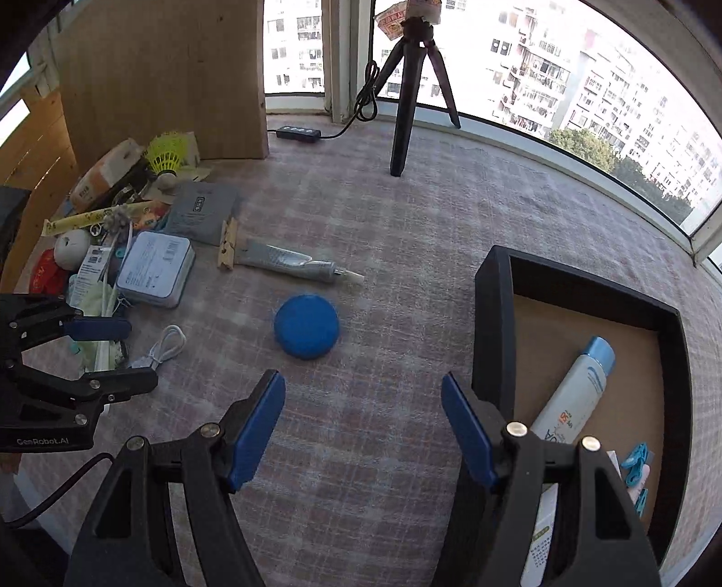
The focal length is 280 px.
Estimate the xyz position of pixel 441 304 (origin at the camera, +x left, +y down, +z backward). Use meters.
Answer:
(-0.067, 0.009, -0.227)

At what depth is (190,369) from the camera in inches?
7.60

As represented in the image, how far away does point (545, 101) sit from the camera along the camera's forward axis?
28.4cm

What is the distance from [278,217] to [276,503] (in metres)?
0.254

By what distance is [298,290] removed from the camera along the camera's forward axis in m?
0.229

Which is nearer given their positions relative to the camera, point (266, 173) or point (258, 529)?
point (258, 529)

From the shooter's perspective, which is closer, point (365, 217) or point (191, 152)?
point (365, 217)

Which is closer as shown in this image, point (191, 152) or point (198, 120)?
point (198, 120)

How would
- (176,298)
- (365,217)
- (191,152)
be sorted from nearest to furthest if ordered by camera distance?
(176,298) → (365,217) → (191,152)

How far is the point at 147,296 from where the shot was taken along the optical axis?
19.4cm

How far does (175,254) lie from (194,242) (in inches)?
1.69

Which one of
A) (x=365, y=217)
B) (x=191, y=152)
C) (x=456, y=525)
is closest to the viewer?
(x=456, y=525)

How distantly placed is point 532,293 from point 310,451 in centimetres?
22.8

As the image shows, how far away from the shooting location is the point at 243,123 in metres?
0.280

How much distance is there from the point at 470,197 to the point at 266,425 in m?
0.302

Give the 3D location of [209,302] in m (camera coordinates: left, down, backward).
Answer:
(0.133, 0.007, -0.222)

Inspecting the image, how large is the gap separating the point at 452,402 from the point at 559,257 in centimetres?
26.0

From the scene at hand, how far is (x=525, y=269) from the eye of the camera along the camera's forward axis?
20.3 centimetres

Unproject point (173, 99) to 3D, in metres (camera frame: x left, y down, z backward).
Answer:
(0.255, -0.267, -0.247)

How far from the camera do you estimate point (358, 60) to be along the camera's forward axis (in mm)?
283

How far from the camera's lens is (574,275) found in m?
0.193

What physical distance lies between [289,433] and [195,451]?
12.7 cm

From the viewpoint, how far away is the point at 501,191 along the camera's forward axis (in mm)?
303
